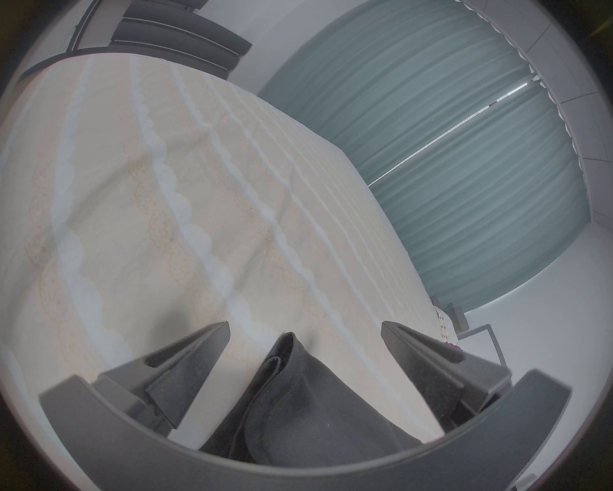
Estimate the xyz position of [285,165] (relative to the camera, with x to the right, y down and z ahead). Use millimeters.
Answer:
(-34, -137, 264)

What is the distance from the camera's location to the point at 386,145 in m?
1.186

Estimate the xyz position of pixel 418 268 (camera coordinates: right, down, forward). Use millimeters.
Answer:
(1090, 216, 1403)

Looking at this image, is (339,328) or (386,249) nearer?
(339,328)

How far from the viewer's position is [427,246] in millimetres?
1298

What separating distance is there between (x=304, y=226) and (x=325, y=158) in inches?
16.64

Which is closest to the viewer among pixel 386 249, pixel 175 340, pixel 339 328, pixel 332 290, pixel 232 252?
pixel 175 340

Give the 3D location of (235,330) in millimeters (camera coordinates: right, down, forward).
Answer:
(-45, 54, 94)

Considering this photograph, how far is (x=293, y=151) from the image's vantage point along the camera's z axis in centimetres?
32.6

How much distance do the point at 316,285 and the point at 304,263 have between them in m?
0.027

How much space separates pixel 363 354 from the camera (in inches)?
7.01

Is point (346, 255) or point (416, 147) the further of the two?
point (416, 147)

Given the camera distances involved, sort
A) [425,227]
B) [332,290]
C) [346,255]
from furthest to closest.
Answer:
[425,227] → [346,255] → [332,290]

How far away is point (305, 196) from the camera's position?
0.257 m

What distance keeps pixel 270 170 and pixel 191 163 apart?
4.49 inches

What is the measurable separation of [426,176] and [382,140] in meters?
0.479

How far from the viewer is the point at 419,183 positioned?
1167mm

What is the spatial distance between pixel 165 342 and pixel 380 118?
1701 millimetres

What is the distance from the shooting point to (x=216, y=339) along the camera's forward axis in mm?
74

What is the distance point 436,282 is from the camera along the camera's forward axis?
1.359 meters

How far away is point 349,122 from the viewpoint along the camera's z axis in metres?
1.247

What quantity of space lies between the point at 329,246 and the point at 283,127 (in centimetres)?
34.7

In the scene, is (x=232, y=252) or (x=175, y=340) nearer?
(x=175, y=340)
